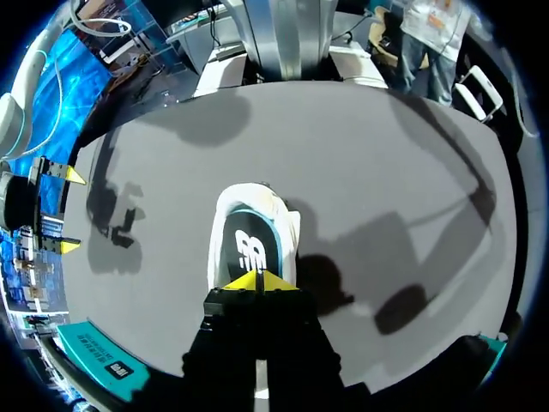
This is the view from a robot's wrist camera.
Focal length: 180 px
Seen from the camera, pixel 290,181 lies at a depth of 25.8 cm.
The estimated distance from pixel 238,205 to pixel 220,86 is 71.4 cm.
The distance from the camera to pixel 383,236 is 21.7 cm.
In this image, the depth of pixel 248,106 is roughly 30.4 cm.
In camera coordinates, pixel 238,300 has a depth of 7.8 cm.
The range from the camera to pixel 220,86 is 63.1 cm.
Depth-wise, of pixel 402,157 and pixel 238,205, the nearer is pixel 238,205.
